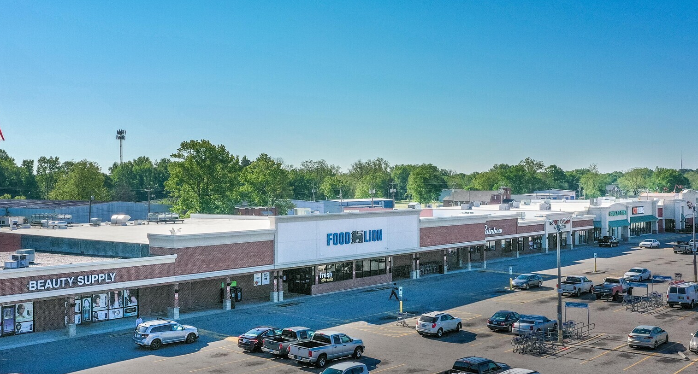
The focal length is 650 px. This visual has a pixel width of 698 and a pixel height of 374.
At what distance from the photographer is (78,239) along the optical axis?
2113 inches

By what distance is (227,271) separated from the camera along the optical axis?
50.0 m

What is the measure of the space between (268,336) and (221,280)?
1652cm

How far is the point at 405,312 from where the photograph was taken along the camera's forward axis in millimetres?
50094

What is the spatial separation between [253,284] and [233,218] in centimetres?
2368

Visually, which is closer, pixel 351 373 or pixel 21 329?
pixel 351 373

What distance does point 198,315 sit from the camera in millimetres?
47594

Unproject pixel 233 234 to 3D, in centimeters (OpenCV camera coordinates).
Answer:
(-895, 366, 4984)

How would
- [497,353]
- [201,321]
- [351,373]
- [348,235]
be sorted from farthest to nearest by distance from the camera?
1. [348,235]
2. [201,321]
3. [497,353]
4. [351,373]

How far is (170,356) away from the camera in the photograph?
3606 cm

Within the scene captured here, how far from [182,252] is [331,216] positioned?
15.3 metres

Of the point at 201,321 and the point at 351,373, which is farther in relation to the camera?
the point at 201,321

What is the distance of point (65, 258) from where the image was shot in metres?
49.6

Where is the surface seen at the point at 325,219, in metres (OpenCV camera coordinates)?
(-2.08, 2.90, 57.46)

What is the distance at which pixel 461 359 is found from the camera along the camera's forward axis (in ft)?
99.5

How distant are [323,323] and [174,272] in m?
11.3

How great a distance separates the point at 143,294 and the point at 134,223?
1032 inches

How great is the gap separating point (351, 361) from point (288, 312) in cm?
1504

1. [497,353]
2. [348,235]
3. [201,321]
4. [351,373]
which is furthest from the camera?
[348,235]

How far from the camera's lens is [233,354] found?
120ft

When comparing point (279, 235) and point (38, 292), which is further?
point (279, 235)

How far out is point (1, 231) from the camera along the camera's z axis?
6076 centimetres

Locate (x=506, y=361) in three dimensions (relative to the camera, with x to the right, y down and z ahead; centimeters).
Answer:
(842, 936, 3479)
